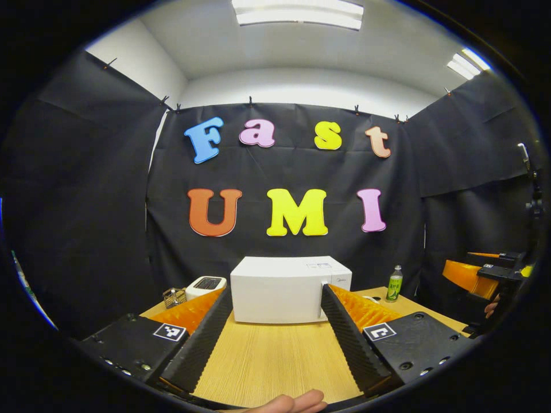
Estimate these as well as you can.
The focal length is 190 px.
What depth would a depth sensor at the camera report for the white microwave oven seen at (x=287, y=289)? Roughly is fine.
about 0.52 m

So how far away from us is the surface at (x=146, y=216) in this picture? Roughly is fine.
about 0.87 m

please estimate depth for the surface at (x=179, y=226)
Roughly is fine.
about 0.91 m

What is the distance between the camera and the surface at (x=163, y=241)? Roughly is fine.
about 0.89 m

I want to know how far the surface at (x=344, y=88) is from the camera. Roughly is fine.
about 1.29 m

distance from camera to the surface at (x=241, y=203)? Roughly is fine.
about 0.98 m

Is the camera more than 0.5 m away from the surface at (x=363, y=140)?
yep

